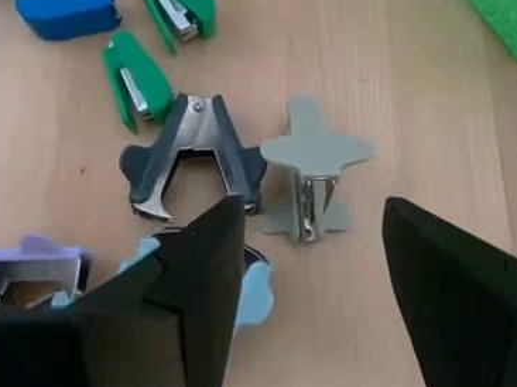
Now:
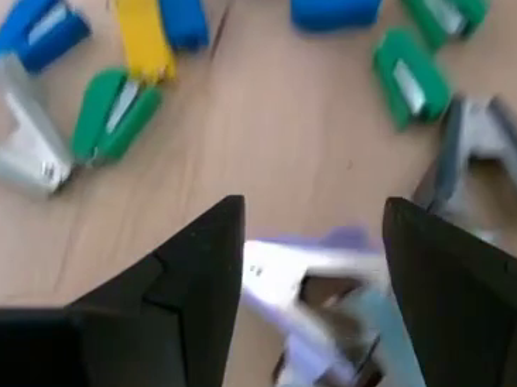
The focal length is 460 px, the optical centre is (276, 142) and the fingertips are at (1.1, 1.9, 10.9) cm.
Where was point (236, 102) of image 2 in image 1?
out of view
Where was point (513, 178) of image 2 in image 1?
[221, 170]
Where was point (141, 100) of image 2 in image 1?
out of view
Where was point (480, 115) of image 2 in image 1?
[203, 112]
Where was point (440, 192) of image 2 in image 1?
[136, 193]
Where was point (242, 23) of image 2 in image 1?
out of view
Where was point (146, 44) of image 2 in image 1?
out of view
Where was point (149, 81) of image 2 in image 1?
out of view
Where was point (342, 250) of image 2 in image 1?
[40, 257]
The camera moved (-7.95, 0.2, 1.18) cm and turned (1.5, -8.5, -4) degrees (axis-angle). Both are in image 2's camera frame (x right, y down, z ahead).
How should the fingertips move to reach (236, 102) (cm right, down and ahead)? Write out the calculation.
Match in image 1: out of view, so can't triangulate
Depth ≈ 19.2 cm
Right of the camera = (x - centre x) * depth / focal length = (236 - 276) * 19.2 / 460 = -1.7 cm
Down from the camera = (y - centre y) * depth / focal length = (102 - 142) * 19.2 / 460 = -1.7 cm
Offset = (right, down, depth) - fingertips = (-1.7, -1.7, 19.2) - (1.1, 1.9, 10.9) = (-2.8, -3.6, 8.3) cm
If I closed now, would that point be between the fingertips? no
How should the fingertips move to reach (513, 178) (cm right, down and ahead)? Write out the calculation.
Match in image 1: (221, 170)
Lens distortion: small
With the camera's turn undone = (221, 170) rotated by (-1.5, 8.5, 4) degrees = (287, 180)
Parallax in x = 287 - 513 = -226 px
Pixels from centre = 287 - 276 = 11 px
Depth = (focal length * move right - pixels from centre * move ahead) / parallax = (460 * (-7.95) - 11 * 1.18) / (-226) = (-3657 - 12.98) / (-226) = -3669.98 / (-226) = 16.2 cm
Right of the camera = (x - centre x) * depth / focal length = (513 - 276) * 16.2 / 460 = 8.3 cm
Down from the camera = (y - centre y) * depth / focal length = (178 - 142) * 16.2 / 460 = 1.3 cm
Offset = (right, down, depth) - fingertips = (8.3, 1.3, 16.2) - (1.1, 1.9, 10.9) = (7.2, -0.6, 5.3) cm
If I closed now, would that point be between the fingertips? no
